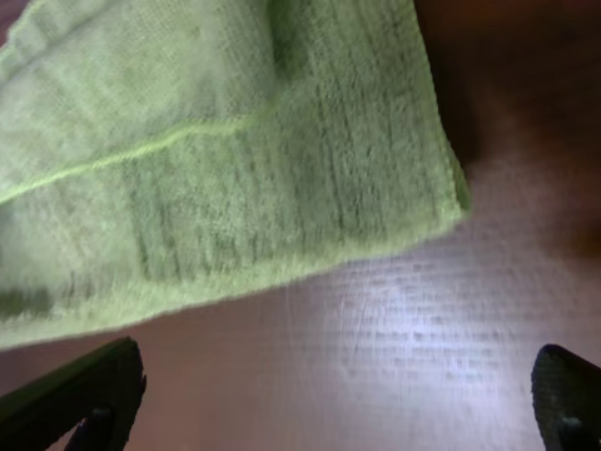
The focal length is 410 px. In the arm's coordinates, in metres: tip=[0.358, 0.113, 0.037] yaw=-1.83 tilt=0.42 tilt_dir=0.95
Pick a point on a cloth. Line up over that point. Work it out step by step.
Cloth: pixel (194, 150)
Spot straight below the gripper: (390, 288)
Offset right in the image ≈ -0.070 m
Offset up in the image ≈ 0.045 m
Image right, in the arm's axes = (cos(yaw), sin(yaw)) = (cos(-1.83), sin(-1.83)) = (-0.256, -0.967)
Image up, in the arm's axes = (-sin(yaw), cos(yaw)) = (0.967, -0.256)
Move = offset right × image right + offset up × image up = -0.070 × (-0.256, -0.967) + 0.045 × (0.967, -0.256) = (0.061, 0.056) m
Goal = tip + move = (0.358, 0.113) + (0.061, 0.056) = (0.419, 0.169) m
Distance to move = √(0.061² + 0.056²) = 0.083 m
Lined up before the move (within 0.02 m)? 0.083 ≥ 0.02, so no
